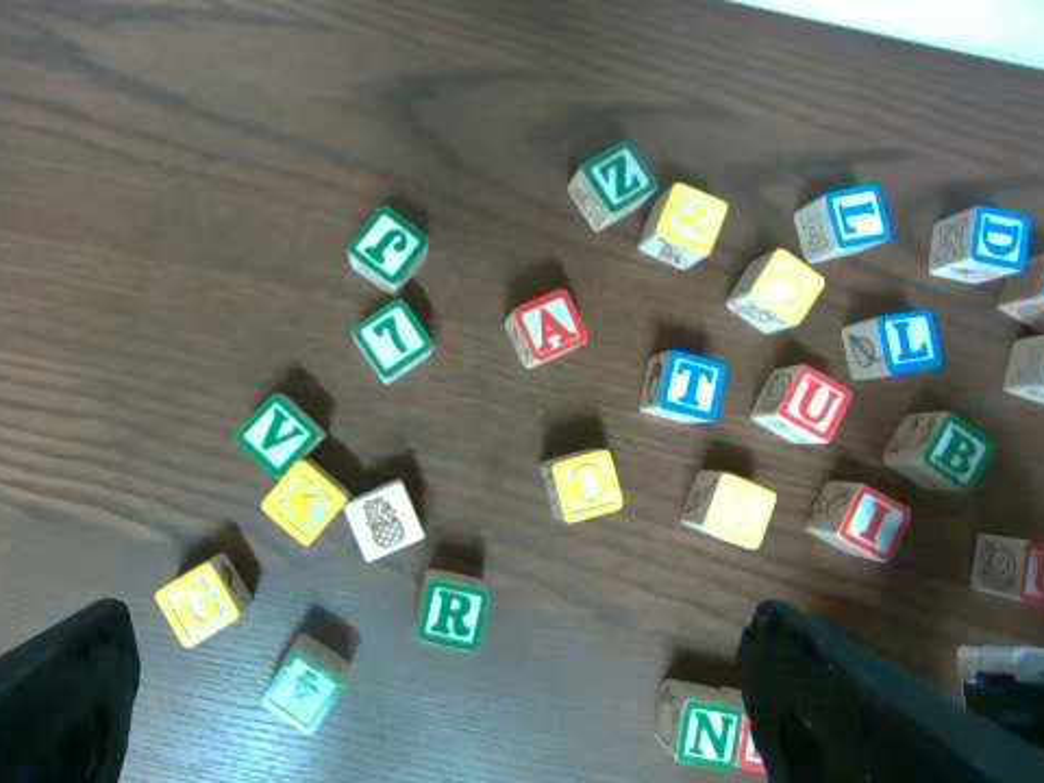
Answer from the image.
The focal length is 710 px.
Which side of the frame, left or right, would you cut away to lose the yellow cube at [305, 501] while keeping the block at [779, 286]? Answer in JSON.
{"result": "left"}
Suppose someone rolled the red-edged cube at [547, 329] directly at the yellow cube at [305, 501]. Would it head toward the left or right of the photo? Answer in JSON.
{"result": "left"}
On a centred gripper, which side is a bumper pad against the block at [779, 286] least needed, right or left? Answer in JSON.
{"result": "left"}
